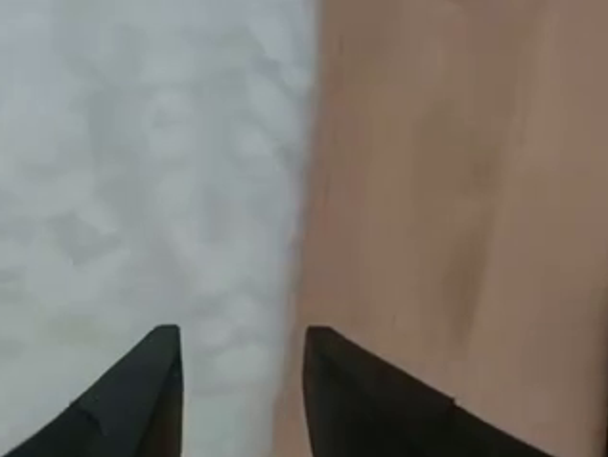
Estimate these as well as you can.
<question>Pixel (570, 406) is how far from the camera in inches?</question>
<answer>9 in.</answer>
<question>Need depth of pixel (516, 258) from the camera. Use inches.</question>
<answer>9 in.</answer>
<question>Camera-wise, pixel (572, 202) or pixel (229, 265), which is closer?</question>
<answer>Pixel (229, 265).</answer>
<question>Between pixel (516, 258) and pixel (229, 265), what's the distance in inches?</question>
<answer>4 in.</answer>
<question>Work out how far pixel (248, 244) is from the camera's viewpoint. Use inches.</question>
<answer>8 in.</answer>
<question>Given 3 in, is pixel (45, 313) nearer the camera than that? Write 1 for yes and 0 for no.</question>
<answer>0</answer>
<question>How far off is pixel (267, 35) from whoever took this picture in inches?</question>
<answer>9 in.</answer>
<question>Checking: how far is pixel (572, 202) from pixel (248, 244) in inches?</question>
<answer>5 in.</answer>
